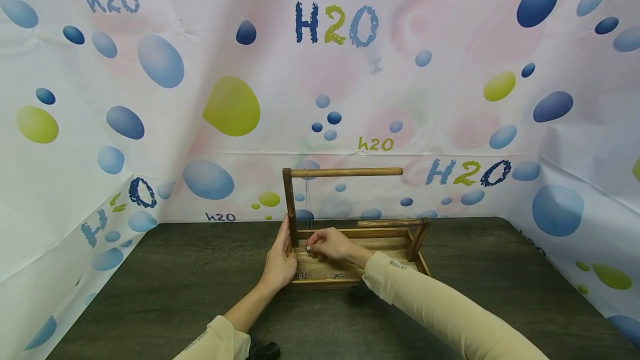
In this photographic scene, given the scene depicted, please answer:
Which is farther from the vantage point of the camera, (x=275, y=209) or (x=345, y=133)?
(x=275, y=209)

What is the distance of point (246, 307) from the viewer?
14.88 inches

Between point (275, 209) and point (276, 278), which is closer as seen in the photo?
point (276, 278)

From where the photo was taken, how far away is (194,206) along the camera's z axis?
0.624 meters

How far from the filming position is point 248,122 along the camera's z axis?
0.478 m

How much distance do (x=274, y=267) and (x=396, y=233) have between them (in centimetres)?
32.1

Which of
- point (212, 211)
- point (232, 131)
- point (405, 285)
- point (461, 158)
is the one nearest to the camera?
point (405, 285)

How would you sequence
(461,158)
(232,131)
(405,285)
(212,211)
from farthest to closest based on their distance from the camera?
(212,211)
(461,158)
(232,131)
(405,285)

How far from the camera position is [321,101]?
1.496 feet

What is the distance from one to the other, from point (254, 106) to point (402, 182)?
0.401 metres

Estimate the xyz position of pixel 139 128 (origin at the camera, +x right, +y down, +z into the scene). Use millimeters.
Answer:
(-345, -107, 446)

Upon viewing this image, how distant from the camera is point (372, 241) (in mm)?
601

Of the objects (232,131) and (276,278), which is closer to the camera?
(276,278)

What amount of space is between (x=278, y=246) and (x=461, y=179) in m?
0.477

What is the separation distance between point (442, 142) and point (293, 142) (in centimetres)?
32.7

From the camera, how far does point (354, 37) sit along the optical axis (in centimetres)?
38.9

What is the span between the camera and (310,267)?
541mm

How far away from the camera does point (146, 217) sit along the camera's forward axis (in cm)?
56.2

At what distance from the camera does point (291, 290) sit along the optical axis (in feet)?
1.598

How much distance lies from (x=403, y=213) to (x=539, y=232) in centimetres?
31.8

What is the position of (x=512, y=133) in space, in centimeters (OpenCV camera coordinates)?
(41.7, -11.2, 51.3)

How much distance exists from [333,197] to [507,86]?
1.449 feet

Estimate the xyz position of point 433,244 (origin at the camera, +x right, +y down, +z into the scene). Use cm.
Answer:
(28.2, 18.1, 59.0)
